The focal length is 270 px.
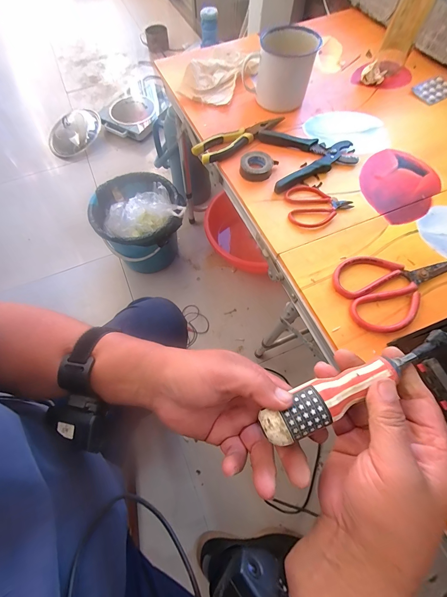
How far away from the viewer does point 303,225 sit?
0.432 m

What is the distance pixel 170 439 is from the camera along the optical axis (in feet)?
2.536

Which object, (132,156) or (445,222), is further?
(132,156)

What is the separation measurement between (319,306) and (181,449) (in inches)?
24.56

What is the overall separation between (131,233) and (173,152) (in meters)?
0.334

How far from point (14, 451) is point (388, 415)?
11.02 inches

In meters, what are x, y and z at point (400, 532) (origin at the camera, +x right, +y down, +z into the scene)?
(0.104, 0.140, 0.173)

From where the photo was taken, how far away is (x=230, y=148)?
496mm

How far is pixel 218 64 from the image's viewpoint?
1.907ft

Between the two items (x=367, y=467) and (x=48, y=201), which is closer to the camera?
(x=367, y=467)

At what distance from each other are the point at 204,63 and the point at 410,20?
1.265ft

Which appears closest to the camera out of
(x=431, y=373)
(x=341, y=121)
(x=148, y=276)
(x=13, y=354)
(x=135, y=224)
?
(x=13, y=354)

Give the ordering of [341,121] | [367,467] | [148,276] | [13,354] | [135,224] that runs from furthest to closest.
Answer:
1. [148,276]
2. [135,224]
3. [341,121]
4. [13,354]
5. [367,467]

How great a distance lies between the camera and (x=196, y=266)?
1037 mm

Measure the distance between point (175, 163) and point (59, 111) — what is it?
1712mm

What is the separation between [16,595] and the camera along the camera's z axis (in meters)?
0.159

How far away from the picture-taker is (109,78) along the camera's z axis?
1640 mm

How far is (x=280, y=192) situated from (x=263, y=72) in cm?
24.3

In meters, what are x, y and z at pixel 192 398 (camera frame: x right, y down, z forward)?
(-0.027, 0.082, 0.221)

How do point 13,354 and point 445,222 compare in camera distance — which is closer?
point 13,354

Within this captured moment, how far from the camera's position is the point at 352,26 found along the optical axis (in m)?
0.650

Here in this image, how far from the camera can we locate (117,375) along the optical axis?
0.250 meters

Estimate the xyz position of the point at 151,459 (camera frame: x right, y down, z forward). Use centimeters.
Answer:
(-20.8, 45.3, 75.5)
